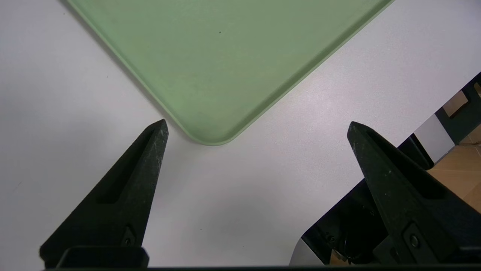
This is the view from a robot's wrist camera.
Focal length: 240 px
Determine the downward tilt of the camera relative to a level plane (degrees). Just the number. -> 78
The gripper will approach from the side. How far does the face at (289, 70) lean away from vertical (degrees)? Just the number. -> 89
